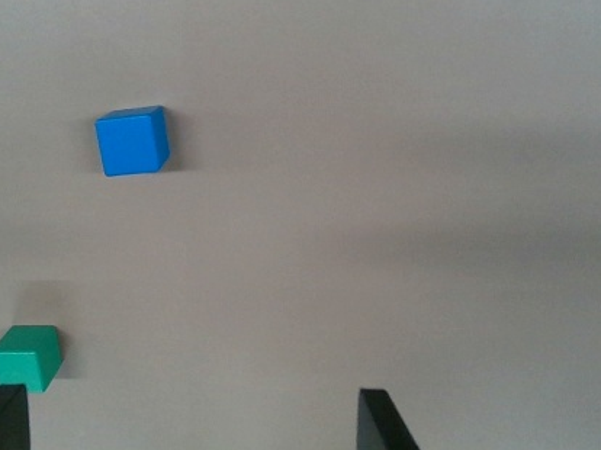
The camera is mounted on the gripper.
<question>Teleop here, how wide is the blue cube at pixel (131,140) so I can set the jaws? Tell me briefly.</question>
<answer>Measured across, the blue cube at pixel (131,140) comes to 6.2 cm.</answer>
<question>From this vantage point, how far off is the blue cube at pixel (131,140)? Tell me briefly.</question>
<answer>Looking through the camera, the blue cube at pixel (131,140) is about 46.7 cm away.</answer>
